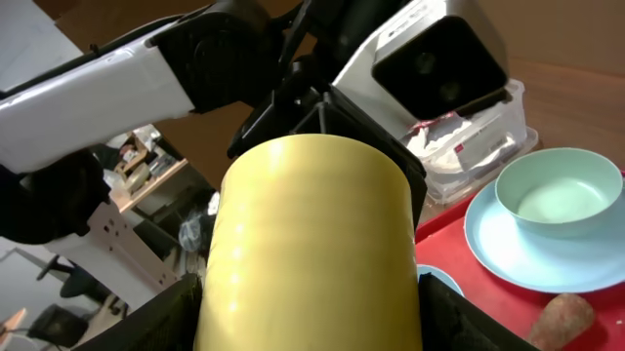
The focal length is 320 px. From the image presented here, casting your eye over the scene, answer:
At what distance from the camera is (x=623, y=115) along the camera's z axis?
0.435m

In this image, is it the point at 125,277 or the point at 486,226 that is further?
the point at 486,226

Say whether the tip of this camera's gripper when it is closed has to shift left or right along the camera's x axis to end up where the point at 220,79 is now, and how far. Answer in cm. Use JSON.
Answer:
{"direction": "left", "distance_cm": 5.9}

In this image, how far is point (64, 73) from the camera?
0.233 metres

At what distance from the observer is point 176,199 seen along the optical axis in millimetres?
2364

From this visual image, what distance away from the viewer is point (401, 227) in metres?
0.095

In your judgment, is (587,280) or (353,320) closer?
(353,320)

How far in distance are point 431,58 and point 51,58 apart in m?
2.780

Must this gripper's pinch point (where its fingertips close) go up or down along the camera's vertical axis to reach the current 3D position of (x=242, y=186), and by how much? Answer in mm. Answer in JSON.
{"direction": "up", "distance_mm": 31}

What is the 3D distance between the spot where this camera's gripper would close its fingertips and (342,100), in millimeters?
92

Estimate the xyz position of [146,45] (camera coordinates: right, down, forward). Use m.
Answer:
(-0.106, -0.085, 0.205)

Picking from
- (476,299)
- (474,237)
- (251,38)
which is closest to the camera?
(251,38)

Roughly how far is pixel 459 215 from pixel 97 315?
2.944 meters

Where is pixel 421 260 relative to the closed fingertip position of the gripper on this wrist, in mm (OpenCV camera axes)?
(163, 90, 364)

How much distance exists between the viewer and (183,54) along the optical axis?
0.204 meters

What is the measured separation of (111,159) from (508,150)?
2.146 metres

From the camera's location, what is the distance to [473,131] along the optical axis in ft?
1.459

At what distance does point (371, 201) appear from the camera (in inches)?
3.50

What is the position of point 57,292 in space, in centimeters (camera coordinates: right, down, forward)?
(-200.1, 94.0, 248.8)

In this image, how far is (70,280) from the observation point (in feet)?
7.376

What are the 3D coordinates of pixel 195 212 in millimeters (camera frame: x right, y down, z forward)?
(-793, 261, 2209)

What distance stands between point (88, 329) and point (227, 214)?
3.119 metres

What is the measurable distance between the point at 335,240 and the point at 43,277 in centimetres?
302.1

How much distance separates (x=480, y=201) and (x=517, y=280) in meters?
0.122

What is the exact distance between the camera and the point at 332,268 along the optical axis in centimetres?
7.8

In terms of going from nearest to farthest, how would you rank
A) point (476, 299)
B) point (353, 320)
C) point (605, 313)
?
point (353, 320) → point (605, 313) → point (476, 299)
